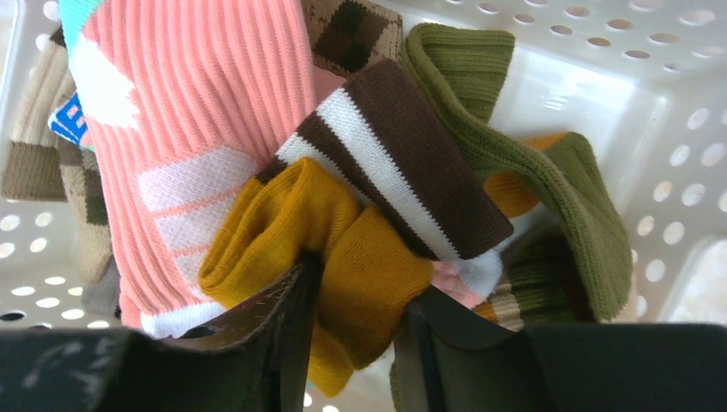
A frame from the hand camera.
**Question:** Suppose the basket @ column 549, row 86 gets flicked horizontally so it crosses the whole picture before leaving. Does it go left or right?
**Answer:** left

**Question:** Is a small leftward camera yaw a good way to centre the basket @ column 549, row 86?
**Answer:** no

